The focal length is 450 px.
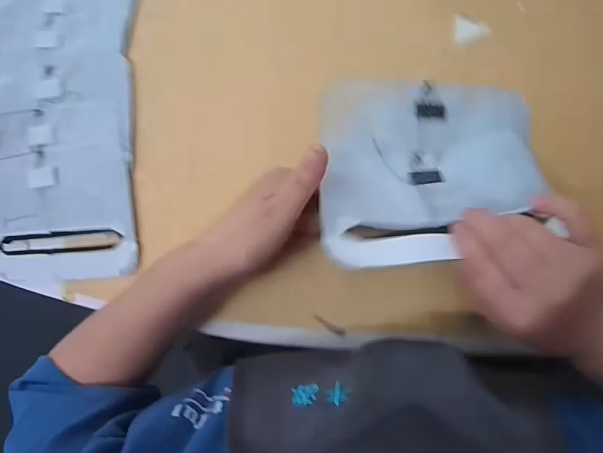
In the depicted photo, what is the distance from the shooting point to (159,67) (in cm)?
39.1

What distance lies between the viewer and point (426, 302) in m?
0.375

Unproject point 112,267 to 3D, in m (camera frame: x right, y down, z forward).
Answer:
(-0.178, 0.044, 0.396)

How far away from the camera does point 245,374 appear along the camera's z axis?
0.301 metres

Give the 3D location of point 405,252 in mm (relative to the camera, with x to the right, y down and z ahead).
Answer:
(68, 18, 290)

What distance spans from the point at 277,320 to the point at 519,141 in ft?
0.887

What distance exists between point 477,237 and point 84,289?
35.6cm

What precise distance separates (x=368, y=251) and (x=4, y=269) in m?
0.392

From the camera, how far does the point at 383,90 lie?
37.6 cm

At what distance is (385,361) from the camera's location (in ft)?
0.969

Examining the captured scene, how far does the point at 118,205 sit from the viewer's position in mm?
387

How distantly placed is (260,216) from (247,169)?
0.307ft

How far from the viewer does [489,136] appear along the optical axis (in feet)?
1.185

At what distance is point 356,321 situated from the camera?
388mm

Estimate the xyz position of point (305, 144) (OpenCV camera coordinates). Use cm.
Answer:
(0.3, -7.1, 38.2)

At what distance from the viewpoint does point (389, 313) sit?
1.255ft
